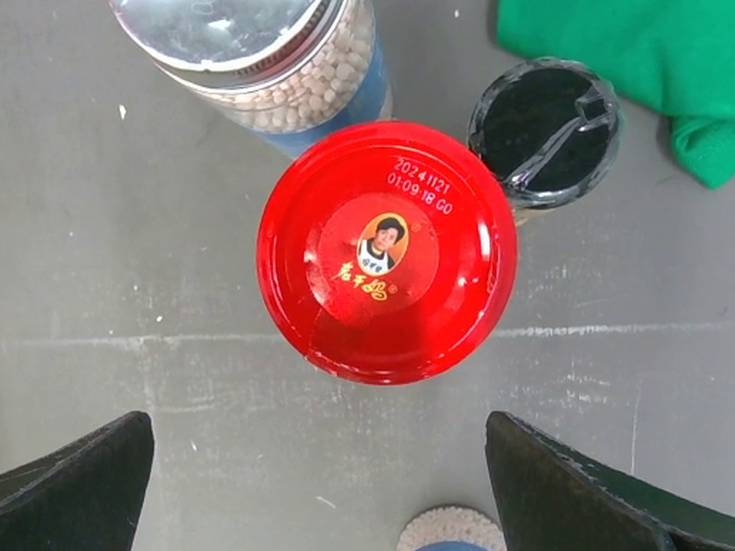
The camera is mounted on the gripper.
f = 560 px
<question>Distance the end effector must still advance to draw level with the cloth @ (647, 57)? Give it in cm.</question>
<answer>15.3 centimeters</answer>
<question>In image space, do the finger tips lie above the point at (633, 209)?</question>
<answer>no</answer>
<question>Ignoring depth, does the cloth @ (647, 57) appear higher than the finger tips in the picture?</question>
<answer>yes</answer>
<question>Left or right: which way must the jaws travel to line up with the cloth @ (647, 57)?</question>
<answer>right</answer>
